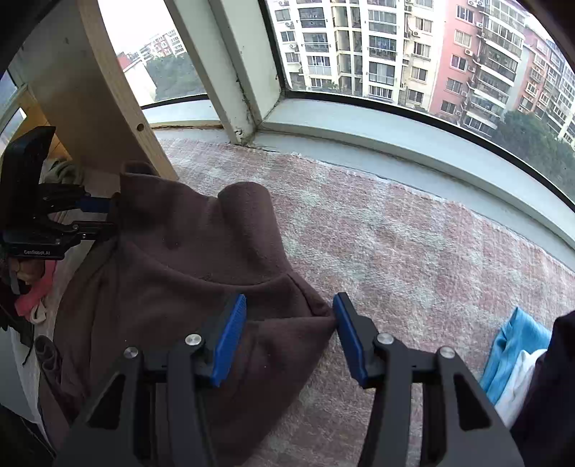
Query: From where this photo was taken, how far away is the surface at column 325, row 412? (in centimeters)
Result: Around 10.0 centimeters.
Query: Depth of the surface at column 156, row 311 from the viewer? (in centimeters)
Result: Maybe 13.5 centimeters.
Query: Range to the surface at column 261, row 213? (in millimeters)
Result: It's about 149 millimeters away.
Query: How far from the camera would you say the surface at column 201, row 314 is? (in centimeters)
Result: About 13.2 centimeters from the camera.
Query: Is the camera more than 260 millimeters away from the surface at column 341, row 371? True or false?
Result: False.
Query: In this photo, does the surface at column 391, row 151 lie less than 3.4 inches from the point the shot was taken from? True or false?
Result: False.
